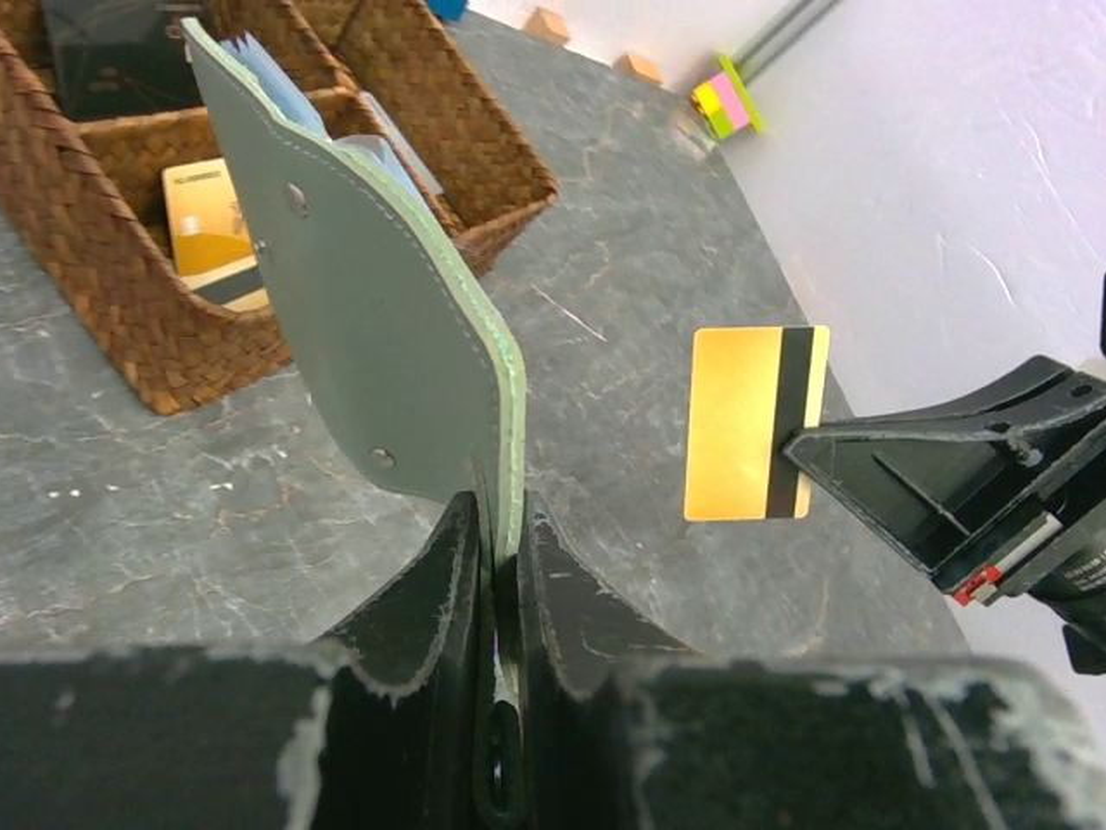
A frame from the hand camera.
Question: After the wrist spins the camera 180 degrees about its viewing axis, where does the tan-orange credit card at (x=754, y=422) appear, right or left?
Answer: left

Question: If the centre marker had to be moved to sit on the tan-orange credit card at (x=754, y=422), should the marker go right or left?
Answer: right

